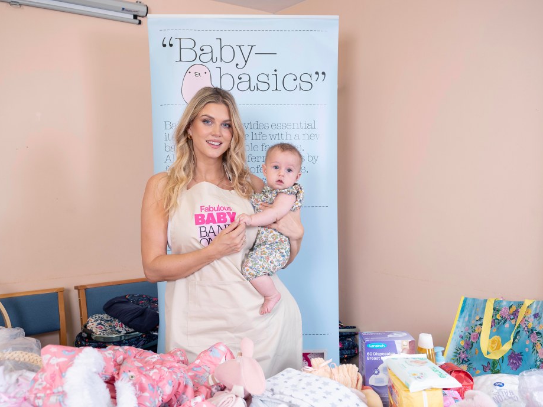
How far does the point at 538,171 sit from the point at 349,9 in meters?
1.77

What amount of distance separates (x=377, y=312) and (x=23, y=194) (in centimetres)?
244

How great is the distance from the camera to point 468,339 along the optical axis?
200 centimetres

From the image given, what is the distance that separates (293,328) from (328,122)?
121 cm

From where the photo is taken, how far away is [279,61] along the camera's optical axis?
2.64m

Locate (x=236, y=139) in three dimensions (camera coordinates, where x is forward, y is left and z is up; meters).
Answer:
(1.92, 0.14, 0.26)

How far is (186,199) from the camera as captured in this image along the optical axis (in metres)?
1.83

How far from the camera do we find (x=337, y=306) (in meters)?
2.59

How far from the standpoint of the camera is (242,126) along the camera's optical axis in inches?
76.5

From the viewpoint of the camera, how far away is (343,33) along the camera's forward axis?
10.9 feet

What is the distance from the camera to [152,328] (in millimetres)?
2931

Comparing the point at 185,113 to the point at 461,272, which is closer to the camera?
the point at 185,113

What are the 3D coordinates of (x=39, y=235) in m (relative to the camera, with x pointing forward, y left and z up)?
(3.13, 1.54, -0.22)

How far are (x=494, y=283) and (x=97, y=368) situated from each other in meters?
2.08

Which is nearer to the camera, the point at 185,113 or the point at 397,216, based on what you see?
the point at 185,113

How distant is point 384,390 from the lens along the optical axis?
1.22 meters

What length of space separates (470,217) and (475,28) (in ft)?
3.22

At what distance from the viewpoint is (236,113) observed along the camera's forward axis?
1909 mm

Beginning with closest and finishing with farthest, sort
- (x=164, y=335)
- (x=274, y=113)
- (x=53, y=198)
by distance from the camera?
(x=164, y=335) < (x=274, y=113) < (x=53, y=198)

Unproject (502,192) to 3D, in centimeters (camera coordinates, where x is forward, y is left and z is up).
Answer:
(233, -114, 6)

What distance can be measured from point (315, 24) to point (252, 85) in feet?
1.59

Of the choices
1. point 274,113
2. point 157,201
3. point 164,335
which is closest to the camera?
point 157,201

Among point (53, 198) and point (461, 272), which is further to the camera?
point (53, 198)
